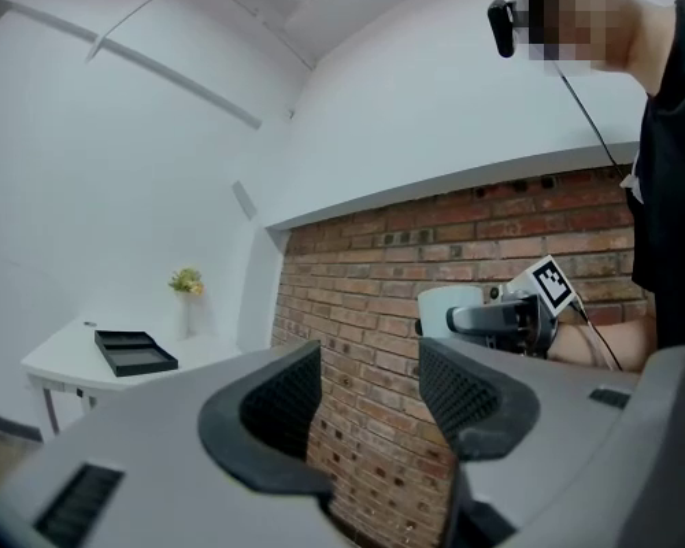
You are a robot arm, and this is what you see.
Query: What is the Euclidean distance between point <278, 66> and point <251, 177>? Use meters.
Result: 1.061 m
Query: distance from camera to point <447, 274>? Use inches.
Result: 21.3 in
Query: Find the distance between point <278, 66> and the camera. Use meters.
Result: 1.141 m
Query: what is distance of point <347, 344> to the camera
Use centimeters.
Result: 77.2 cm
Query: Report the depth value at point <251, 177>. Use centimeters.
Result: 107.2 cm
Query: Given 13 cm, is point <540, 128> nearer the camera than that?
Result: No
